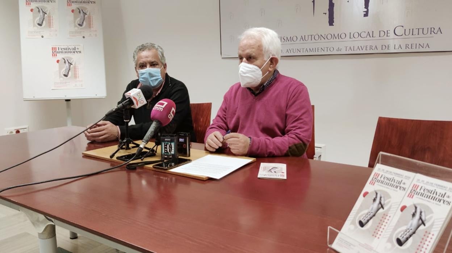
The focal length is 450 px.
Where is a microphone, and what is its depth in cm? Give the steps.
Position in the image: (158, 119)
Opposite edges: (137, 153), (171, 99)
Span in the image = √((171 - 137)² + (153 - 99)²) = 64 px
Real span ≈ 23.7 cm
Depth = focal length · real span / span in the image = 450 · 23.7 / 64 = 166.6 cm
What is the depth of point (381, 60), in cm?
264.7
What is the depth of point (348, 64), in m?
2.751
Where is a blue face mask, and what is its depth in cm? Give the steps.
Position in the image: (150, 77)
Opposite edges: (138, 74), (162, 80)
Span in the image = √((162 - 138)² + (80 - 74)²) = 25 px
Real span ≈ 13.2 cm
Depth = focal length · real span / span in the image = 450 · 13.2 / 25 = 237.6 cm
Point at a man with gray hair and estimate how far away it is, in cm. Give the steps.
Position in the image: (262, 104)
Opposite edges: (261, 156), (264, 27)
Span in the image = √((264 - 261)² + (156 - 27)²) = 129 px
Real span ≈ 57.4 cm
Depth = focal length · real span / span in the image = 450 · 57.4 / 129 = 200.2 cm
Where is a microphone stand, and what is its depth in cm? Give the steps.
Position in the image: (126, 137)
Opposite edges: (125, 149), (128, 109)
Span in the image = √((128 - 125)² + (149 - 109)²) = 40 px
Real span ≈ 17.0 cm
Depth = focal length · real span / span in the image = 450 · 17.0 / 40 = 191.2 cm
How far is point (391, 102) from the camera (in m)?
2.652
